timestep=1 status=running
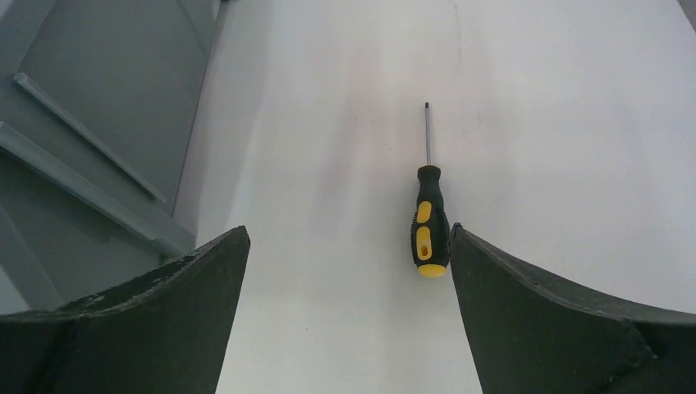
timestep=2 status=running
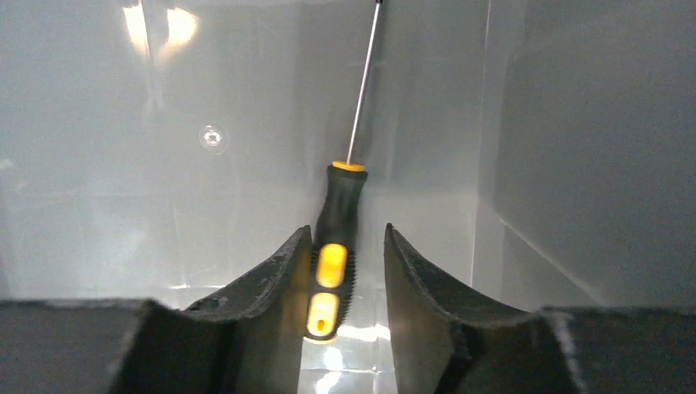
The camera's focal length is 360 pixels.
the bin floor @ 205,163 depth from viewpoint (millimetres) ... 168
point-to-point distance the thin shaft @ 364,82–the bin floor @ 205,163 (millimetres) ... 83
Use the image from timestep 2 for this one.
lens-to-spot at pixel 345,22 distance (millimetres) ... 151
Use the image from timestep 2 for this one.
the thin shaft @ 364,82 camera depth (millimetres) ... 156
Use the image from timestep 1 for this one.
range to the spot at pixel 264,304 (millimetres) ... 240
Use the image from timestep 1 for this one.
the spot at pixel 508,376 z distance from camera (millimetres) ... 94
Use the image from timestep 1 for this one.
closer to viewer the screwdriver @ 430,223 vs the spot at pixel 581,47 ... screwdriver @ 430,223
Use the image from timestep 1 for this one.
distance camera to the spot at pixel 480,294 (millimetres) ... 114
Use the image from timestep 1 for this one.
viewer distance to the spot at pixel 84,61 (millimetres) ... 179
